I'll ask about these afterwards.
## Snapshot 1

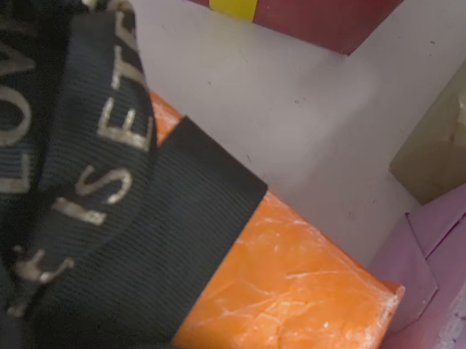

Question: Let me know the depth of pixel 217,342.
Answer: Roughly 10 cm.

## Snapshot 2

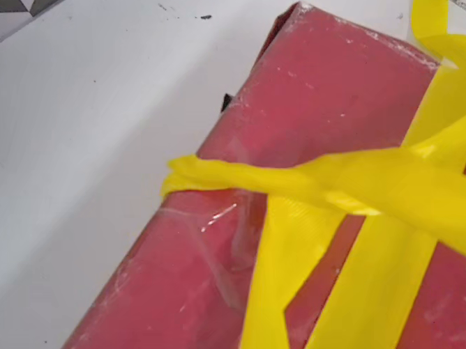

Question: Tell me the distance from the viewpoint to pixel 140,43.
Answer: Maybe 27 cm.

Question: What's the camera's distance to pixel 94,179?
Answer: That's 23 cm.

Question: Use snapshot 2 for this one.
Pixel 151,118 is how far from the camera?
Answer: Roughly 24 cm.

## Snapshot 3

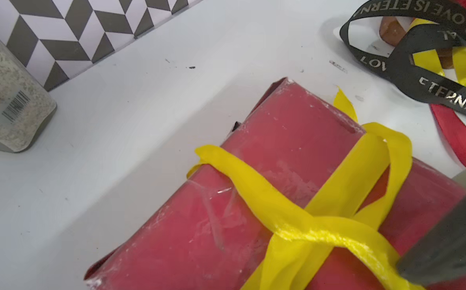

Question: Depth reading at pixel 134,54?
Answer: 28 cm or so.

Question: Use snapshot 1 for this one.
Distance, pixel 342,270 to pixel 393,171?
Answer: Roughly 11 cm in a straight line.

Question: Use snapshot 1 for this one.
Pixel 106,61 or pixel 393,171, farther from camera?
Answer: That would be pixel 393,171.

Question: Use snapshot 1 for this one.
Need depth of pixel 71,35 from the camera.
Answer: It's 9 cm away.

